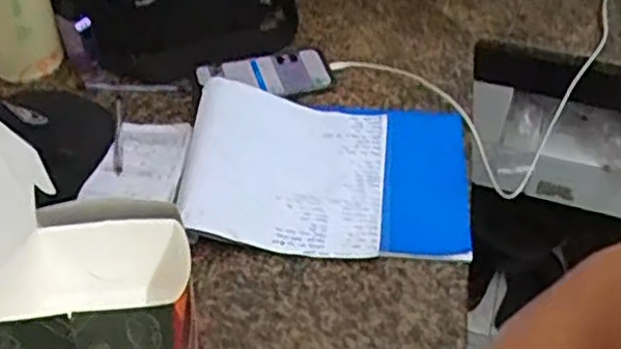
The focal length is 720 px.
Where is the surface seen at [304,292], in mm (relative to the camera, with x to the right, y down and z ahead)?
(-6, 115, 705)

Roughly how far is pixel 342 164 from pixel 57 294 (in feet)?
1.128

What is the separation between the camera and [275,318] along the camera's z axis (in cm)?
68.2

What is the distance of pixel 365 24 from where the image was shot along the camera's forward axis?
96.5cm

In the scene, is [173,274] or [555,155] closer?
[173,274]

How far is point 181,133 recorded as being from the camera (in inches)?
31.51

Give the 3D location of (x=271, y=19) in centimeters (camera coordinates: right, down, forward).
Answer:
(-5.1, -20.2, 93.8)

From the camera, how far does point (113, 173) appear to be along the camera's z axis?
772 mm

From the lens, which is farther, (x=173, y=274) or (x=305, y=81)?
(x=305, y=81)

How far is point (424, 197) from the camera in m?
0.773

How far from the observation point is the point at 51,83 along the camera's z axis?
0.897 m

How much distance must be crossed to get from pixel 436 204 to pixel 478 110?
13.96 inches

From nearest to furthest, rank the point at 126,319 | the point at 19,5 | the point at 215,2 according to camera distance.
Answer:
the point at 126,319 < the point at 19,5 < the point at 215,2

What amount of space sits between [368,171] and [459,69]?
217 mm

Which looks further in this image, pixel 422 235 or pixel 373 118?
pixel 373 118

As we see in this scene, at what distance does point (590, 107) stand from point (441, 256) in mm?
422

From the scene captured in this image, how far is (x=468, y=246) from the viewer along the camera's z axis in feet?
2.392

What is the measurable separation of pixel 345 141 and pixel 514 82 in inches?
12.94

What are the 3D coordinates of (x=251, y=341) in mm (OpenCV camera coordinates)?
(-55, 154, 669)

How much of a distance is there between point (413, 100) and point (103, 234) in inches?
16.97

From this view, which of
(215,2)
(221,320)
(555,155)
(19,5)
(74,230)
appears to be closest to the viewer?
(74,230)

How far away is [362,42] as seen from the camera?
3.109 ft

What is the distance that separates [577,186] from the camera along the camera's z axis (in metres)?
1.119
